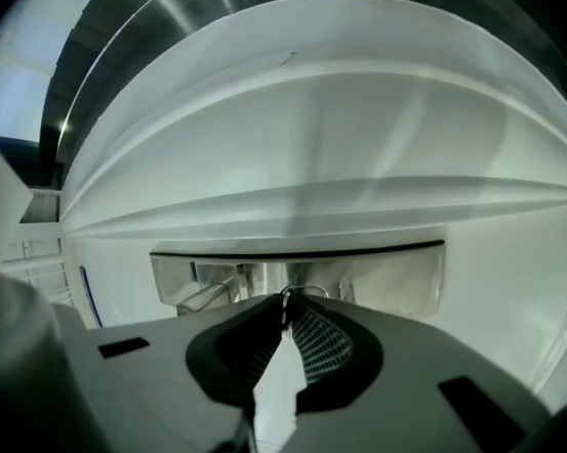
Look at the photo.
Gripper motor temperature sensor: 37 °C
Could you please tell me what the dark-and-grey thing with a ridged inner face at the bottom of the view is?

The robot's gripper

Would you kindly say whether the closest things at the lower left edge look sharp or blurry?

Blurry

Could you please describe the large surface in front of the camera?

A smooth white panel with ridges

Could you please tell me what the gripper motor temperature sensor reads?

The gripper motor temperature sensor reads 37 °C.

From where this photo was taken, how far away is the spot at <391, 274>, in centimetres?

10.5

